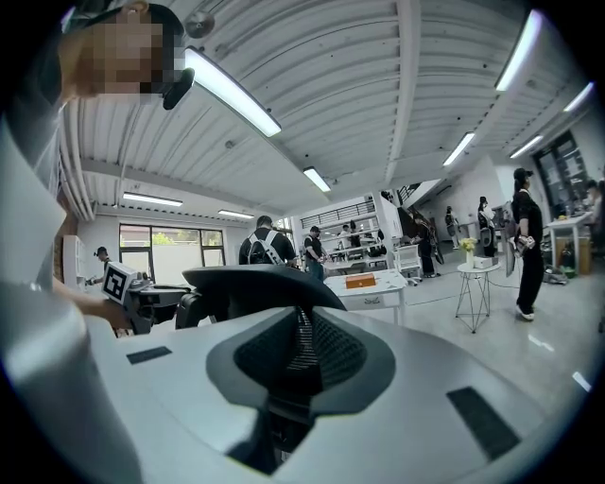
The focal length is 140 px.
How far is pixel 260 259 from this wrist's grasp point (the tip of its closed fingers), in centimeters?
111.6

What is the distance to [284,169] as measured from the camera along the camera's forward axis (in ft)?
9.20

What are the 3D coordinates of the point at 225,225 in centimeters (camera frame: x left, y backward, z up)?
(304.4, -511.1, 53.7)

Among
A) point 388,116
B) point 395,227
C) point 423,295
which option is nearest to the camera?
point 388,116

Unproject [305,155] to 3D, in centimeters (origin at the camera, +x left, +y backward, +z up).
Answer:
(-3.7, -243.7, 156.8)

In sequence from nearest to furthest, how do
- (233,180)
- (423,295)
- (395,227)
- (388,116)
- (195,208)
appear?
(388,116)
(423,295)
(233,180)
(195,208)
(395,227)

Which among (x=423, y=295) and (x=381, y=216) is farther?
(x=381, y=216)

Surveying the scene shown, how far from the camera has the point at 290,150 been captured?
7.347ft

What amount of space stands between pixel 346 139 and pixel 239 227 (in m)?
4.94

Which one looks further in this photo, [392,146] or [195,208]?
[195,208]

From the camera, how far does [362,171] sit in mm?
3329

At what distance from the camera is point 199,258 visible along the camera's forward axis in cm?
436.1

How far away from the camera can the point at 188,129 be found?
1.25m

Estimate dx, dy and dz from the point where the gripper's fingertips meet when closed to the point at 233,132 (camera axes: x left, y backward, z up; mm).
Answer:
(966, -1462, 1519)

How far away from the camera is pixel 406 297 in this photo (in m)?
2.24

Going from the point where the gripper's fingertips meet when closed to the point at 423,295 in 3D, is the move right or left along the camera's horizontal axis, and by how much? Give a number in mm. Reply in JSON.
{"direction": "right", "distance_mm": 2221}

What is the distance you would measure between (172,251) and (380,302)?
5.41m

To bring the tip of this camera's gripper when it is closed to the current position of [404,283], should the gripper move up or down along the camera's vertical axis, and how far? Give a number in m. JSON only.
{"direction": "down", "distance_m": 0.297}

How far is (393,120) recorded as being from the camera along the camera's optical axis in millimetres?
1628

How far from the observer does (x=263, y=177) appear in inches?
115.34

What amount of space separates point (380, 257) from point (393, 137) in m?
3.12

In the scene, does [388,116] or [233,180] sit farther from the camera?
[233,180]

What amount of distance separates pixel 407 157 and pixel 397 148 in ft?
2.32

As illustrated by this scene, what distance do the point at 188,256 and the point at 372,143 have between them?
600.4 centimetres

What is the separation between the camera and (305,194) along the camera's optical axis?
14.244 feet

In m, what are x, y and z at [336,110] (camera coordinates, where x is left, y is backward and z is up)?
(-0.428, -1.481, 1.718)

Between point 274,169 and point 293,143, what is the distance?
809mm
